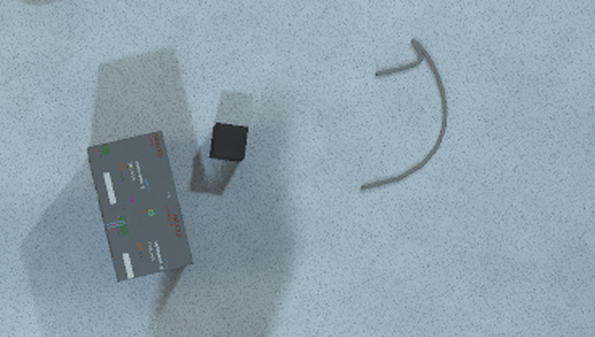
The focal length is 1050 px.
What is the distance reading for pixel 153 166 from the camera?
2.990ft

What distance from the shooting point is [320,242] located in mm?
1006

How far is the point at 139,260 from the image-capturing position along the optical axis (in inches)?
35.44

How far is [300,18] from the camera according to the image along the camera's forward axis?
3.363 feet

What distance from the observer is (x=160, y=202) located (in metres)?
0.909

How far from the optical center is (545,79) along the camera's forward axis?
1.065 m
